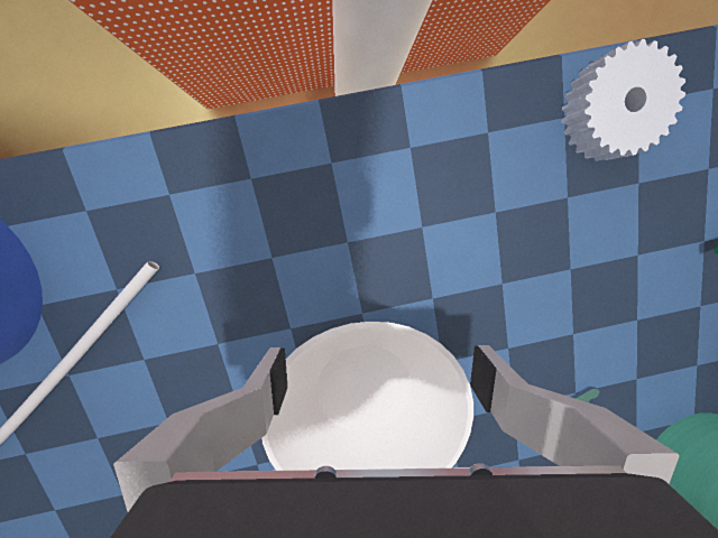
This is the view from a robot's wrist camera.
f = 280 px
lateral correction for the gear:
right
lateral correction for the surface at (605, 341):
right
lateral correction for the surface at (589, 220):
right
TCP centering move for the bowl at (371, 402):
left 0.1 cm / down 5.1 cm
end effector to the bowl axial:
3.7 cm
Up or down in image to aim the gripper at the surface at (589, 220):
up
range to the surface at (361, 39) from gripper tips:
28.9 cm
